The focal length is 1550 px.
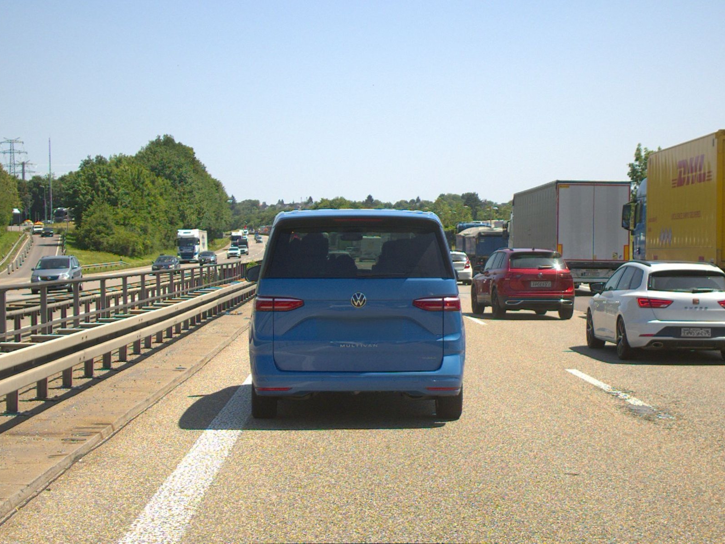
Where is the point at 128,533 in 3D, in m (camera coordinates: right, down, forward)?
(-1.25, 1.39, 8.29)

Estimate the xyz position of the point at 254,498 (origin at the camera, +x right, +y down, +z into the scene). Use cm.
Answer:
(-65, 136, 941)

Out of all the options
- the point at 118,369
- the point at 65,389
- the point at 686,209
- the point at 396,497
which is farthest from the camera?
the point at 686,209

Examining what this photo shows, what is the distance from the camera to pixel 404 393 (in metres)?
12.7

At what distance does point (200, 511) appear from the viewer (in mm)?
8979

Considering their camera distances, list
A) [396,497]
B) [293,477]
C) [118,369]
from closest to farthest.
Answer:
1. [396,497]
2. [293,477]
3. [118,369]

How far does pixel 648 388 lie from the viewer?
17301 mm

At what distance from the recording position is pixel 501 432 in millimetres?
12870

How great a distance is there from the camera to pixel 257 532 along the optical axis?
326 inches

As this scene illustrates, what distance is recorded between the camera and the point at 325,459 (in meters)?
11.2

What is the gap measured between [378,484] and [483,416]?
4.33m

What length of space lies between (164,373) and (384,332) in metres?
5.84

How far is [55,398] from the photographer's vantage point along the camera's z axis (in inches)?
569

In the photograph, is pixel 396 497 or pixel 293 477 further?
pixel 293 477

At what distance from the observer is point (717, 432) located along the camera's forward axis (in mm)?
13085

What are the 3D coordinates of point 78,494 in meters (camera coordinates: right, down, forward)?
(-1.74, 1.36, 9.53)

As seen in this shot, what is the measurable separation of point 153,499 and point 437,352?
408 centimetres

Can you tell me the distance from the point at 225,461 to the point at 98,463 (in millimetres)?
905

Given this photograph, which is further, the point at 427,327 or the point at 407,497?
the point at 427,327

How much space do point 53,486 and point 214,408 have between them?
5.22 metres

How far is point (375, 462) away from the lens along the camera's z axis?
11.1m

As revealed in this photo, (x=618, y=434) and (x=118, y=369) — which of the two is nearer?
(x=618, y=434)

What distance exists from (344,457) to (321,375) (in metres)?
1.46
